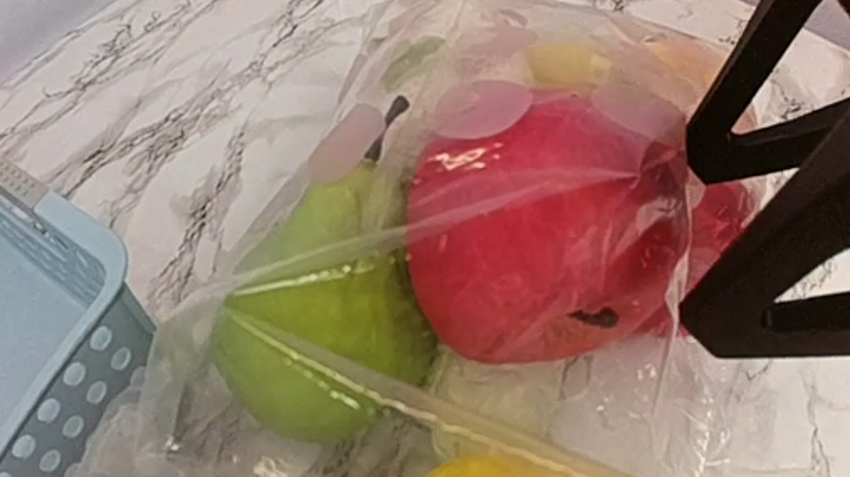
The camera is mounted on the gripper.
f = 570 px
Sweeping the red apple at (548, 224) away from the green pear means moving it which way in the image, right or left?

right

On the horizontal interval spanning the centers of the red apple and the green pear, which end, right or left, is the green pear at?

left

If fog creeps into the image from the top edge, which of the green pear or the red apple is swallowed first?

the red apple

